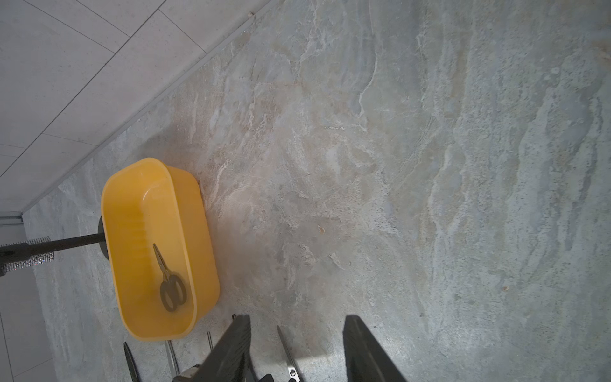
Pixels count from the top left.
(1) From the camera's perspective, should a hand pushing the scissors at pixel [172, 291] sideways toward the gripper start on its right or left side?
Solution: Left.
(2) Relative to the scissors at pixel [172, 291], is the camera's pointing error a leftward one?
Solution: No.
